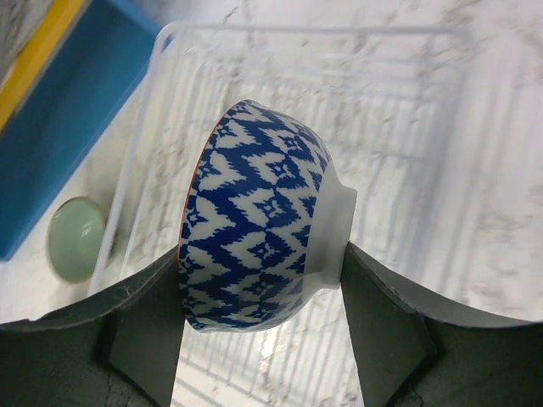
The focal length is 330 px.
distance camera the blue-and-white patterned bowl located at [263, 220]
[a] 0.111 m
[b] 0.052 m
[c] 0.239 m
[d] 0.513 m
[a] 0.111 m
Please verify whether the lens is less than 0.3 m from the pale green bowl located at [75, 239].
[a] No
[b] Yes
[a] No
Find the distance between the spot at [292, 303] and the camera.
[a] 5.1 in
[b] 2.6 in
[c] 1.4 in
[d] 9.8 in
[a] 5.1 in
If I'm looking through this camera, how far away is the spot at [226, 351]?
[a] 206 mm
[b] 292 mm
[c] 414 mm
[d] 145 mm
[c] 414 mm
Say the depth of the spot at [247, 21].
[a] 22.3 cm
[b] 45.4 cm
[b] 45.4 cm
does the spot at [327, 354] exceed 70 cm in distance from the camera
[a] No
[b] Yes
[a] No
